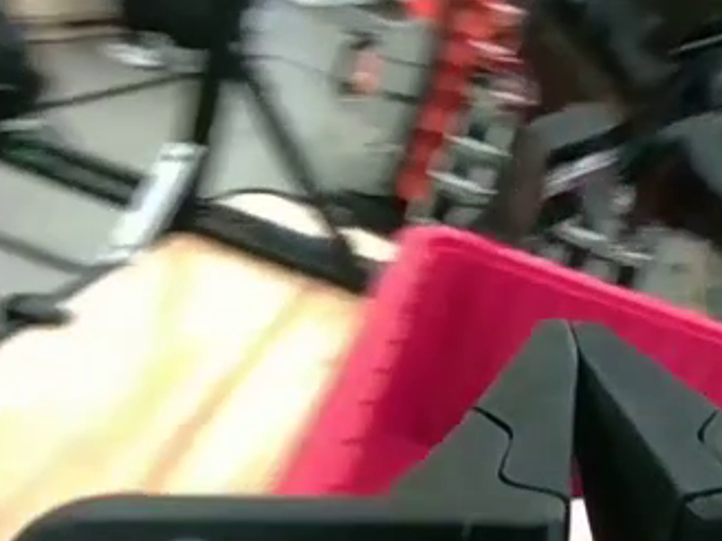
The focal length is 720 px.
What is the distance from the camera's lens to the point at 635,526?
0.069 meters

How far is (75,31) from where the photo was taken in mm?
4003

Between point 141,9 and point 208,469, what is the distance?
379.5cm

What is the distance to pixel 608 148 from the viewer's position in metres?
0.280

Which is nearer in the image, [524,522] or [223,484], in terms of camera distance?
[524,522]

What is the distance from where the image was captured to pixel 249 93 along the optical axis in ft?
2.620

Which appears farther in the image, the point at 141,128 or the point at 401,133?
the point at 141,128

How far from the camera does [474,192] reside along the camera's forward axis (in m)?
2.470

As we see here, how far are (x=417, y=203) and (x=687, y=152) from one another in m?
2.576

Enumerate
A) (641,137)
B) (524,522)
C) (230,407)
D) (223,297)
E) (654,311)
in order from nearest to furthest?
(524,522)
(641,137)
(654,311)
(230,407)
(223,297)

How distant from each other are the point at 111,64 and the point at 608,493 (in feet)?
14.177

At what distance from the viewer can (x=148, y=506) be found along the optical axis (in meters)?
0.038

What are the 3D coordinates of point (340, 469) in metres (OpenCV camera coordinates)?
(-0.007, 0.085, 0.315)

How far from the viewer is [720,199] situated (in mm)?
258

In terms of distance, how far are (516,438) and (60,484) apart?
0.535m

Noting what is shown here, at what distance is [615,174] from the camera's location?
0.941 ft

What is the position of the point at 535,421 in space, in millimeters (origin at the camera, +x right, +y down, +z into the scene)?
(18, 15, 70)

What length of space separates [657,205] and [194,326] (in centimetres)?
53.1

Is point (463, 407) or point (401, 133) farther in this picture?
point (401, 133)

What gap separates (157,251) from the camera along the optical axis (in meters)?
0.830

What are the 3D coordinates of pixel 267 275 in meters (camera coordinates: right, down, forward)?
(-0.101, 0.005, 0.849)

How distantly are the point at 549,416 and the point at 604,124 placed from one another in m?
0.230

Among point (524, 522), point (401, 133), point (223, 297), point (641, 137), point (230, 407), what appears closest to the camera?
point (524, 522)
